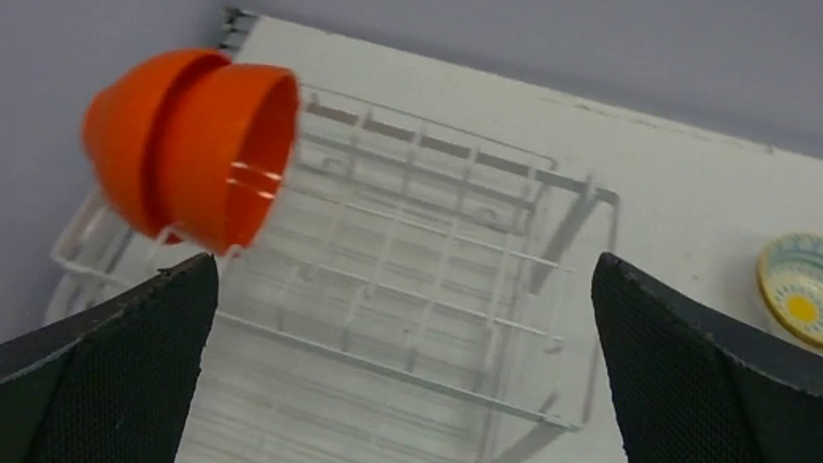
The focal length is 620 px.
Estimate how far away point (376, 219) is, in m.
0.648
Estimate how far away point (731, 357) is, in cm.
8.5
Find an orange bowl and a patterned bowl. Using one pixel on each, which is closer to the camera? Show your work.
Orange bowl: pixel (124, 121), depth: about 29.7 cm
Patterned bowl: pixel (822, 292), depth: about 62.1 cm
Comparison: 29.7 < 62.1
Closer: orange bowl
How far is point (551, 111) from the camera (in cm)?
74.5
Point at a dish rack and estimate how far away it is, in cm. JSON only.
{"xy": [401, 344], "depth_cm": 58.1}
